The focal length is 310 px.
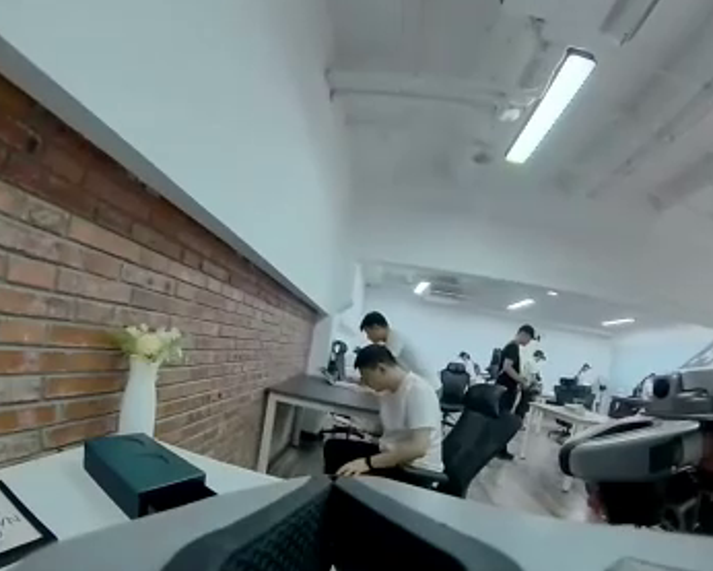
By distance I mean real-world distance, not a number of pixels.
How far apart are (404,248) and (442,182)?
93.7cm

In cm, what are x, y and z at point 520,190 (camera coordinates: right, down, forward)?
(198.8, -117.8, 360.1)

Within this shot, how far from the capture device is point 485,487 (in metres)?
2.711

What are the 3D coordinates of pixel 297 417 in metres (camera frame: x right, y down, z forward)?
(-0.617, 1.409, 3.084)

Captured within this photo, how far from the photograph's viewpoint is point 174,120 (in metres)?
0.627

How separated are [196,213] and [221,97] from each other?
35.2 cm

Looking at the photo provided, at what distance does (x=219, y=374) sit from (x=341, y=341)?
2457 mm

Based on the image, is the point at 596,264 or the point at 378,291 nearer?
the point at 596,264

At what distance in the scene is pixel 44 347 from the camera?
1.490 feet

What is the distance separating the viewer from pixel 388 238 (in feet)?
11.733

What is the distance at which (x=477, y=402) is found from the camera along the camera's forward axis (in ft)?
5.137

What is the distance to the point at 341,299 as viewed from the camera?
359.1 cm

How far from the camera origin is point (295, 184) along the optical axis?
5.321 ft

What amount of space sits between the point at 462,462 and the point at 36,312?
1.742 meters

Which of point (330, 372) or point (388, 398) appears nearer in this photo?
point (388, 398)

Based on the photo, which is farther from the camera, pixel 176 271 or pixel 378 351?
pixel 378 351

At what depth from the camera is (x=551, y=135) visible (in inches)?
109.84

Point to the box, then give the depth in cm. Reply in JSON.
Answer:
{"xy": [145, 473], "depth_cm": 42.2}
